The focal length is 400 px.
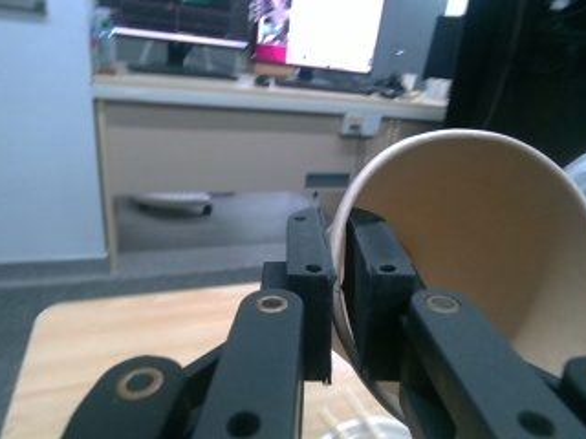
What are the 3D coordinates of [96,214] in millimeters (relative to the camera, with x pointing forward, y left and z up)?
(1461, 725, 17)

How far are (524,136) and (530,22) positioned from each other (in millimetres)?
398

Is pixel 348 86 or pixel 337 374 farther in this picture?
pixel 348 86

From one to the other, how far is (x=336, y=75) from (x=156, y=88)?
94.6 centimetres

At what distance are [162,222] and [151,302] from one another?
1.581 meters

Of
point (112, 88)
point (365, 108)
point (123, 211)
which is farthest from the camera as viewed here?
point (123, 211)

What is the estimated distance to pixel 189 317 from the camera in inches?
19.37

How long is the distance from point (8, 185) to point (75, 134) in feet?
0.942

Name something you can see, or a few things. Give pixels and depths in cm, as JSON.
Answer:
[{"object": "cup", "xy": [489, 266], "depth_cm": 16.4}]

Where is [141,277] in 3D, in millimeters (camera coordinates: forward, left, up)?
(1560, 593, -227)

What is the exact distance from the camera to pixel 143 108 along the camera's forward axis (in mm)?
1376

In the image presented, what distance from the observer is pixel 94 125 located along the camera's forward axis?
1.327 metres

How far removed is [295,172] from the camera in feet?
5.533

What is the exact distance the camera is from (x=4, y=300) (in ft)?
4.441

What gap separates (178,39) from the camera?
1659 millimetres

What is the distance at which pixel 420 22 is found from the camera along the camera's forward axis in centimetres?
258.5

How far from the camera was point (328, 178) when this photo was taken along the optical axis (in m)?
1.754

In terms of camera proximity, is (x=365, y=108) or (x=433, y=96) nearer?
(x=365, y=108)
